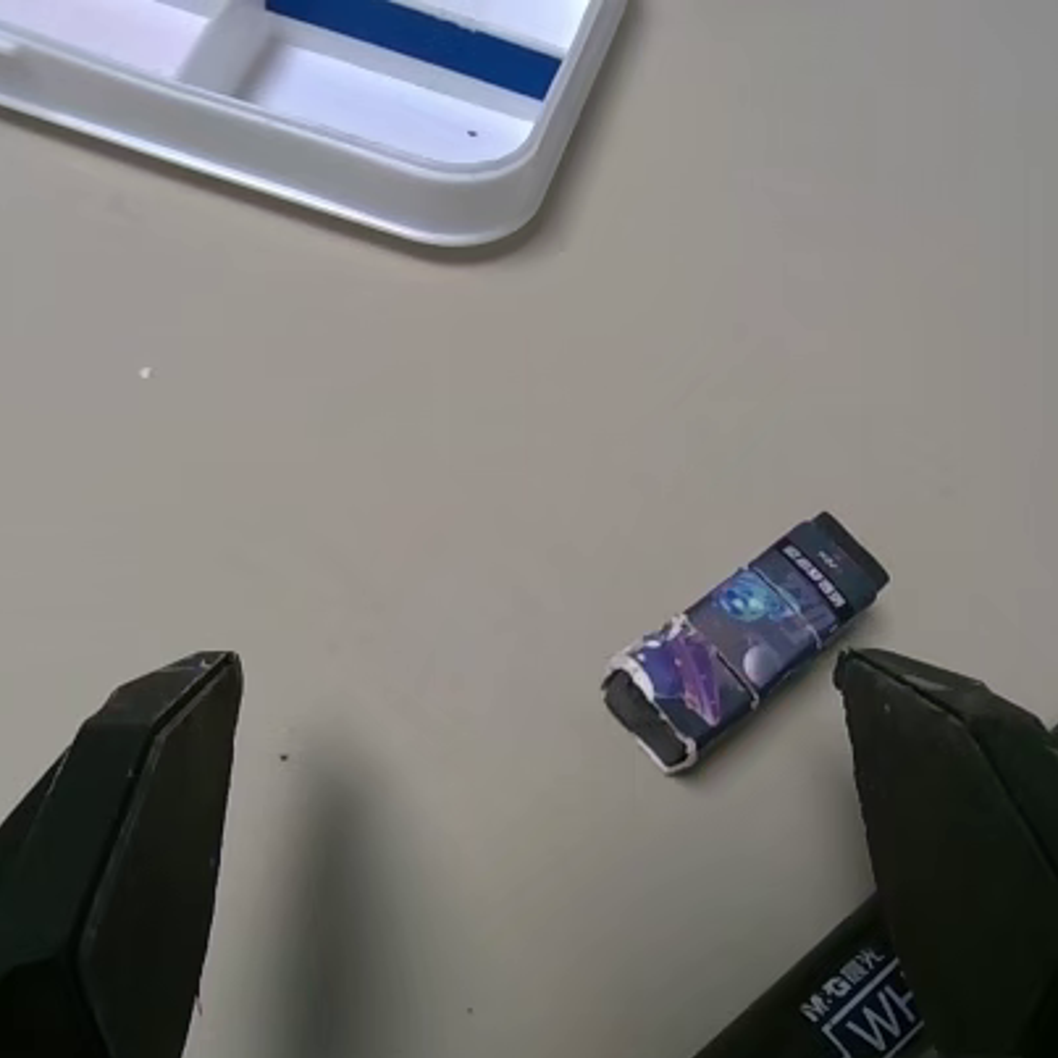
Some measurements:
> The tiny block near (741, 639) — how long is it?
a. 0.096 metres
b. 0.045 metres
b.
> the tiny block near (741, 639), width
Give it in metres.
0.016 metres
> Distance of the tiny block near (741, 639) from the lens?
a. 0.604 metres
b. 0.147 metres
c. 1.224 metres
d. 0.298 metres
b.
